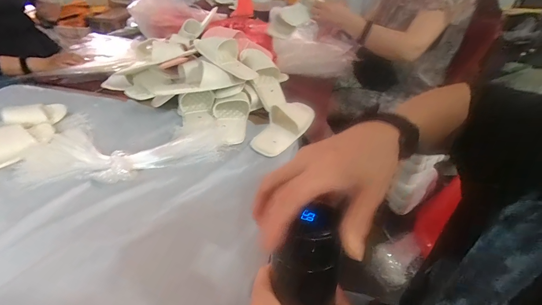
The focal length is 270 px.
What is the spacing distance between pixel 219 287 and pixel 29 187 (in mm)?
426

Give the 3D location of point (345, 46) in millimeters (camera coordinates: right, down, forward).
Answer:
(292, -418, 1054)

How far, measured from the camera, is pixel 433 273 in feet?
0.924

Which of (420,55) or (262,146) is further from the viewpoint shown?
(420,55)

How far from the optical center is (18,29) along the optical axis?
44.32 inches

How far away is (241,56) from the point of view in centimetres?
84.7

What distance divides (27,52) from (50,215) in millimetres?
1112

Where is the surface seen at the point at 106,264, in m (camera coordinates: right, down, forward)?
(-0.251, 0.171, 0.409)

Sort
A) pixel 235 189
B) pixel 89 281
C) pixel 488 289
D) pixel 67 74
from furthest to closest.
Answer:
pixel 67 74
pixel 235 189
pixel 89 281
pixel 488 289

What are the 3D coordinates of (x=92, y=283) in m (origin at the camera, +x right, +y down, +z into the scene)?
(-0.261, 0.192, 0.393)

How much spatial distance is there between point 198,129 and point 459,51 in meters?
1.077

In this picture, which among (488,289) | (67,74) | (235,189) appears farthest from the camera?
(67,74)

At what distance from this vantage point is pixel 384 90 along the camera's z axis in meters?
1.175

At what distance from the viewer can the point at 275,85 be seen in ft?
2.685

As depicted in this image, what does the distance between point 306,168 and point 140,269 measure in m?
0.327

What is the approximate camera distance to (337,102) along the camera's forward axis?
112.3cm

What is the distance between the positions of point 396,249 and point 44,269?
2.420ft

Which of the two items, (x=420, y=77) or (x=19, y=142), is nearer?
(x=19, y=142)

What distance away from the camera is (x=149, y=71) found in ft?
2.672

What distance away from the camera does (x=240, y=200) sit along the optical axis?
0.517 metres

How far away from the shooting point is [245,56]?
844 millimetres

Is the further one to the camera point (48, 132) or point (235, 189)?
point (48, 132)

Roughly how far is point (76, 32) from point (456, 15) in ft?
8.518
